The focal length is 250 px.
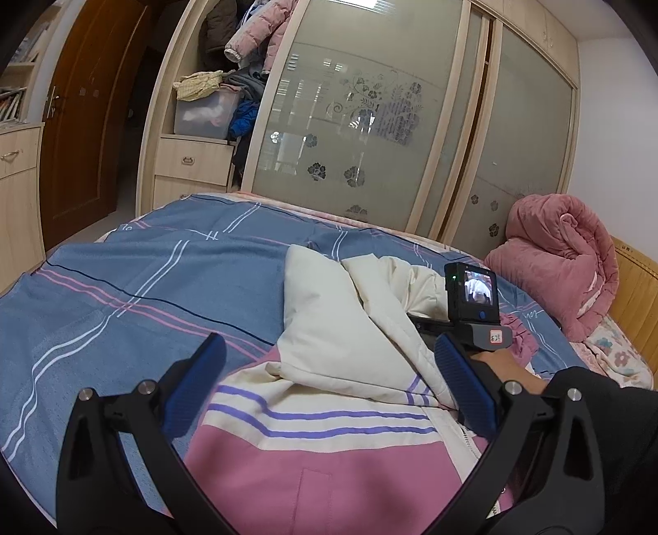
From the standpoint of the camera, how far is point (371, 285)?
0.338 m

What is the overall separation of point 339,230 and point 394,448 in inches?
26.87

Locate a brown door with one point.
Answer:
(91, 115)

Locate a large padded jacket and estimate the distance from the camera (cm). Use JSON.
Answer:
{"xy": [329, 445], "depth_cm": 17.3}

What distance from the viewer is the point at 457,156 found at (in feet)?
3.464

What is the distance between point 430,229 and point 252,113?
1015mm

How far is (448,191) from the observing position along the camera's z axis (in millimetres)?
1130

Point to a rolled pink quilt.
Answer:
[564, 264]

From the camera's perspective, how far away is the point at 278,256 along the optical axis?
0.472 metres

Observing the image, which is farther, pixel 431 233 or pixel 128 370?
pixel 431 233

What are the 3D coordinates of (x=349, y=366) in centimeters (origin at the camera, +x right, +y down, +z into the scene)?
(1.9, 10.5, 24.1)

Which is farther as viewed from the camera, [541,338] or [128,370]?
[541,338]

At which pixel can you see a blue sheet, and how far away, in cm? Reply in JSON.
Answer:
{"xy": [144, 280], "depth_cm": 30.9}

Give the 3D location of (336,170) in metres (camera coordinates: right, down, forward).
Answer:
(0.026, -0.396, 1.049)

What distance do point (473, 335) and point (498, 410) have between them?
0.706 ft

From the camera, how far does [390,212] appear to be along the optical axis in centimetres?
113.4

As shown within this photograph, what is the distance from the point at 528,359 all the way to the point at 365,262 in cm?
33.5

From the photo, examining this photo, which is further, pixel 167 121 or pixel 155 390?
pixel 167 121

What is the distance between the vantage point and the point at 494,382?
0.227 feet

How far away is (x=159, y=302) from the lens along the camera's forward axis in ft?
0.921

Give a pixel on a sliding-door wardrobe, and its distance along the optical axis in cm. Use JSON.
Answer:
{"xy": [350, 124], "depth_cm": 96.6}

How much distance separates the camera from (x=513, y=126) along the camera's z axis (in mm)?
952
